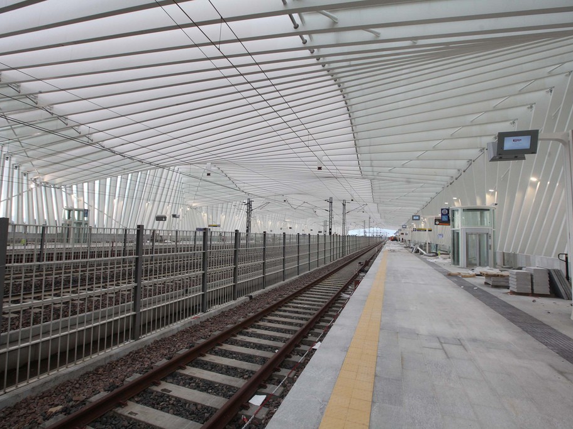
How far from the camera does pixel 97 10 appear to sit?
911cm

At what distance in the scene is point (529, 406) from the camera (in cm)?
329

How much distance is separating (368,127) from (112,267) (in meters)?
19.1

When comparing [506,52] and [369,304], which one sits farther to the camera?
[506,52]

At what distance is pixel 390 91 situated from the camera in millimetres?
16548

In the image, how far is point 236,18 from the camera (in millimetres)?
9161

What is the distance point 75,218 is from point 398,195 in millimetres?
38678

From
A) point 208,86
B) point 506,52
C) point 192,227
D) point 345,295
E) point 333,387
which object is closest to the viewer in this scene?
point 333,387

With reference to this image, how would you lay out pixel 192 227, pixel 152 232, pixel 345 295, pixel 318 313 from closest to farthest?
1. pixel 152 232
2. pixel 318 313
3. pixel 345 295
4. pixel 192 227

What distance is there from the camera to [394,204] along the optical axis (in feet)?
183

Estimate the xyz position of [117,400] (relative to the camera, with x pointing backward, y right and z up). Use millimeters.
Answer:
(-3537, -1911, -2100)

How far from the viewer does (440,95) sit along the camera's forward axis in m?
16.8

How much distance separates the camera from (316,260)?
18.5 metres

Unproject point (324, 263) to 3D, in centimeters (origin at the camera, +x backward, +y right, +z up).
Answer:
(-2083, 249, -322)

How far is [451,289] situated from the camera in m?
10.6

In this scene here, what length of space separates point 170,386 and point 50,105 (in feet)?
62.8

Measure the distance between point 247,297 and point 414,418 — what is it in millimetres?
6775

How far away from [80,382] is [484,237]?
62.4 ft

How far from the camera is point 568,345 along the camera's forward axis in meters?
5.20

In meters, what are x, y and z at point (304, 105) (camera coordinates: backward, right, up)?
(-17.63, 0.96, 6.08)

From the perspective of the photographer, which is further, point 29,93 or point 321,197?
point 321,197

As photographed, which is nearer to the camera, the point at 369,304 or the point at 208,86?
the point at 369,304

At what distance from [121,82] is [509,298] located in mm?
16614
